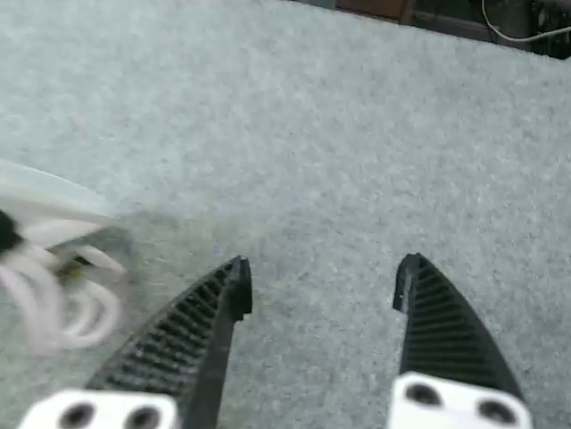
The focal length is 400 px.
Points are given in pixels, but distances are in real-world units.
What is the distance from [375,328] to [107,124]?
10.59 inches

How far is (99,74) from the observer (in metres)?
0.371

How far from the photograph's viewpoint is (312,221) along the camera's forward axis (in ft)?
0.983

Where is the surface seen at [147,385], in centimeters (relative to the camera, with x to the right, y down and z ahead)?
(-2.7, 3.6, 8.3)

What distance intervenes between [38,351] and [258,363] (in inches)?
5.67

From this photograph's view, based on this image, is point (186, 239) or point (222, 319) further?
point (186, 239)

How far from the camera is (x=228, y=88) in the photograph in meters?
0.357

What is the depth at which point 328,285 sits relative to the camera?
0.279m

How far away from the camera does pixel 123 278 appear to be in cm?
28.7

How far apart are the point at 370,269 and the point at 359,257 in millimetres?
11

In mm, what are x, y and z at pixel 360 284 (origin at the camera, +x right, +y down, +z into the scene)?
(55, 51, 278)

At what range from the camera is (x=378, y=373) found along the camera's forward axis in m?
0.254

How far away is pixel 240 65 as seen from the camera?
36.9 centimetres

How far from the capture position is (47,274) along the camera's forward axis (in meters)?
0.221

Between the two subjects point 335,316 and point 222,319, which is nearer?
point 222,319

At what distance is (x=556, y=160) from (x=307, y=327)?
0.759ft

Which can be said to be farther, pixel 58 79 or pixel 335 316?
pixel 58 79

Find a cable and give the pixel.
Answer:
(526, 39)
